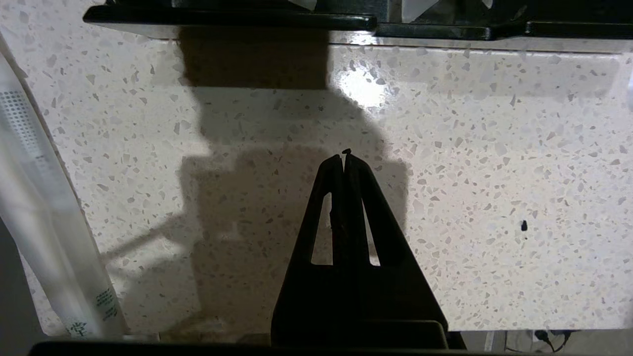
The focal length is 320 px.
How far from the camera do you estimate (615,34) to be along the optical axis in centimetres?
9.5

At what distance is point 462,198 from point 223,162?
0.13 m

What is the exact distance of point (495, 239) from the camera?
0.18m

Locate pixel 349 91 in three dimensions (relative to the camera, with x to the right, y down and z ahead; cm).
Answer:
(1.6, -4.3, 15.5)

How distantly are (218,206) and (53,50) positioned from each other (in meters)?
0.10

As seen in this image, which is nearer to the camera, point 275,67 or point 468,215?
point 275,67

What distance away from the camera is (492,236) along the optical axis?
17.8 centimetres

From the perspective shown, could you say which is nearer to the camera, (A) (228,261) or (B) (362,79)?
(B) (362,79)

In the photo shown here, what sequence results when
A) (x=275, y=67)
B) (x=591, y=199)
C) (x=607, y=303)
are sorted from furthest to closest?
(x=607, y=303), (x=591, y=199), (x=275, y=67)

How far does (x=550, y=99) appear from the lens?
0.16 m

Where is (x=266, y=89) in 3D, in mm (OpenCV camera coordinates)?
(-24, -44, 154)

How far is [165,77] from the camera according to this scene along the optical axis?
151 mm

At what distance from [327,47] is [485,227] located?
127 millimetres

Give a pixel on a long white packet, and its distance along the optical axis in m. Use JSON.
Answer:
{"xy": [44, 222], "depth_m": 0.154}

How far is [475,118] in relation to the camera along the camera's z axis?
159 millimetres

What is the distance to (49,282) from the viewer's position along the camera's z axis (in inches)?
6.27

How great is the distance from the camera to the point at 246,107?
0.16 metres

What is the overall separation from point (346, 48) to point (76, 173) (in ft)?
0.49
